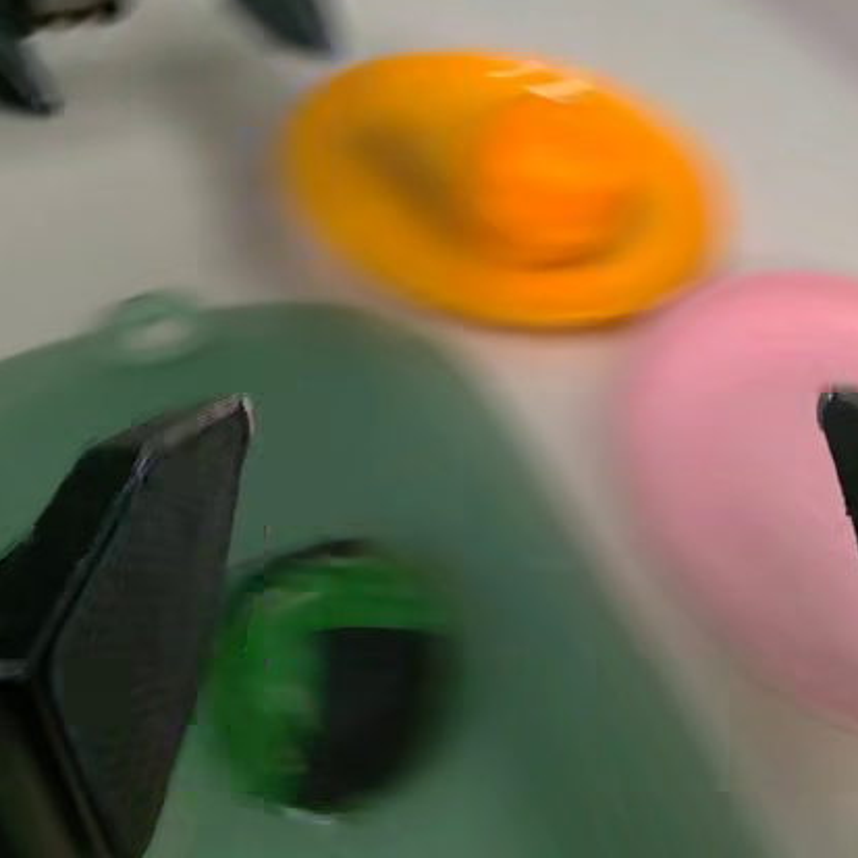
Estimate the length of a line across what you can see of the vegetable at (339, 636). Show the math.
Physical size ≈ 6.1 cm
Edges: (285, 812), (370, 540)
Apparent size = sqrt((370 - 285)^2 + (812 - 540)^2) = 285 px
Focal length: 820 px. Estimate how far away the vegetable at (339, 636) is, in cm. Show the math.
Depth = focal length * physical size / apparent size = 820 * 6.1 / 285 = 17.6 cm
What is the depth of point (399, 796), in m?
0.205
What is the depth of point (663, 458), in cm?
29.0
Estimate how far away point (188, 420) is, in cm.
8.6
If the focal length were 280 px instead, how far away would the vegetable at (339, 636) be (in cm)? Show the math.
Depth = focal length * physical size / apparent size = 280 * 6.1 / 285 = 6.0 cm
